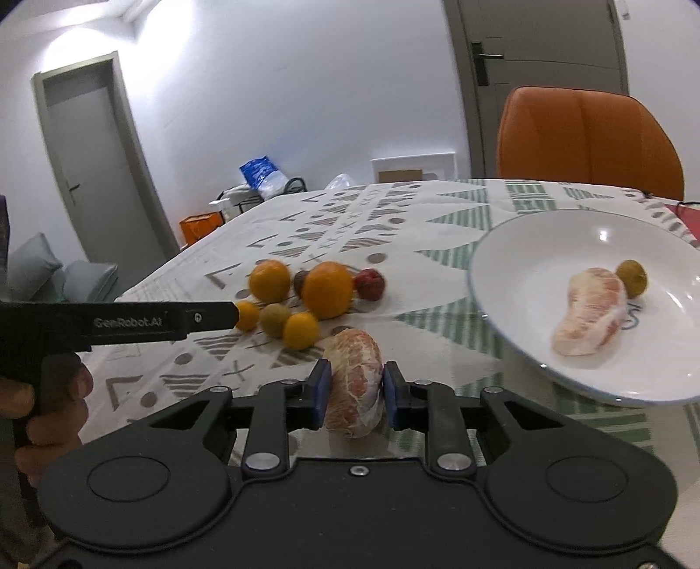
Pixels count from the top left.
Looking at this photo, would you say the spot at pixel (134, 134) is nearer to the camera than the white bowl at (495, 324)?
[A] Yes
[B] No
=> [B]
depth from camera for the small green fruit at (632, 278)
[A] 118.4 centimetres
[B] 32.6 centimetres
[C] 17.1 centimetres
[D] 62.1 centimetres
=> [C]
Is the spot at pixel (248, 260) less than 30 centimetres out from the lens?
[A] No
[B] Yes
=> [A]
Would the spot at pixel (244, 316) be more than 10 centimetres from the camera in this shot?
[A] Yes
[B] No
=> [A]
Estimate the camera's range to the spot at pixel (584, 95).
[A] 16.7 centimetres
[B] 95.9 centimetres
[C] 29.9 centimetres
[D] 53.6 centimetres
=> [D]
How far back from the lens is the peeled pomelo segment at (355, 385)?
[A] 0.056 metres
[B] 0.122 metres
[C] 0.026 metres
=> [B]
